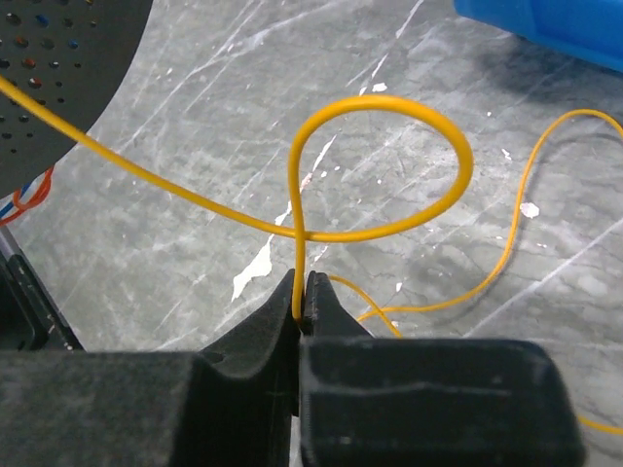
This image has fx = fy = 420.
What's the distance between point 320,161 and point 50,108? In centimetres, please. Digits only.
16.6
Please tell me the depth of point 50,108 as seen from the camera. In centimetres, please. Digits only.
9.9
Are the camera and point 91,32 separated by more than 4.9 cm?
yep
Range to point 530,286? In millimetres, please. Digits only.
175
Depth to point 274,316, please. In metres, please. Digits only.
0.098
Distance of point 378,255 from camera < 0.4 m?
yep
